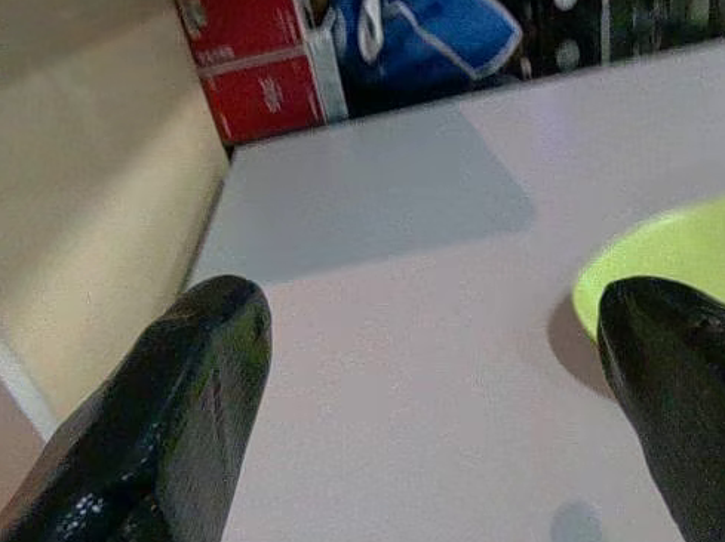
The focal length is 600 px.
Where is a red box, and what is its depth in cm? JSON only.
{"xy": [215, 8], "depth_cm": 77.1}
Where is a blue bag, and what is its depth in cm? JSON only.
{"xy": [415, 27], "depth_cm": 84.5}
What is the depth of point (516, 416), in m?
0.296
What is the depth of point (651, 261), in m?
0.367
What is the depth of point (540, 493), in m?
0.255
